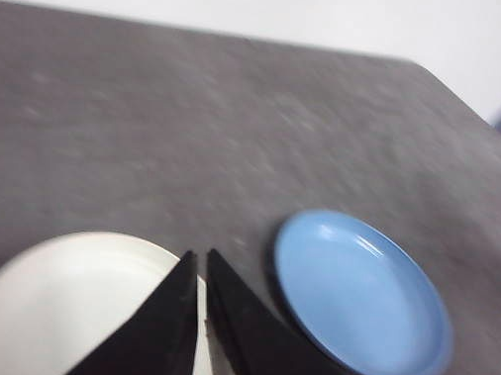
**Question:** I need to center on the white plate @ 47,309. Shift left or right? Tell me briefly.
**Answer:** I'm going with left.

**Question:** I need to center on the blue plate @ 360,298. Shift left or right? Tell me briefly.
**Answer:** I'm going with right.

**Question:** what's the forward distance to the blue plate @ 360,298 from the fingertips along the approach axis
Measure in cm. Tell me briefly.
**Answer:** Around 29.9 centimeters forward.

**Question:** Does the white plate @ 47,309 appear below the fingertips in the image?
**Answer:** Yes.

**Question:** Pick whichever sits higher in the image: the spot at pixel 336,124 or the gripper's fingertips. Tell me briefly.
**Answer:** The spot at pixel 336,124 is higher in the image.

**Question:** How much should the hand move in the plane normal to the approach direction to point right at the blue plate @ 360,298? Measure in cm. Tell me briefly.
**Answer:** The gripper should go 17.0 centimeters right and 24.5 centimeters down.

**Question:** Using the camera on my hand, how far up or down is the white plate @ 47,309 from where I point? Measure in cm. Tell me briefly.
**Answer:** Around 17.4 centimeters down, I think.

